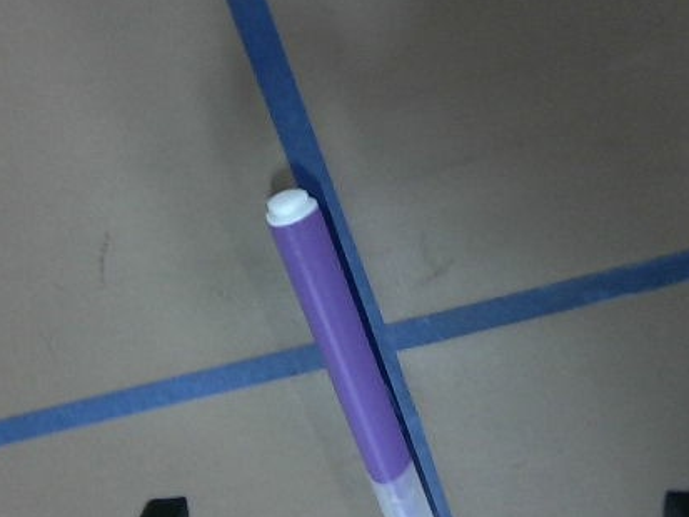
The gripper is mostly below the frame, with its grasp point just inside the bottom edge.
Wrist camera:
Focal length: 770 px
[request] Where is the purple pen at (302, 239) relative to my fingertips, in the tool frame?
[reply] Left by 28 millimetres, up by 50 millimetres, forward by 50 millimetres
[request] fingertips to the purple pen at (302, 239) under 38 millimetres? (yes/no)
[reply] No
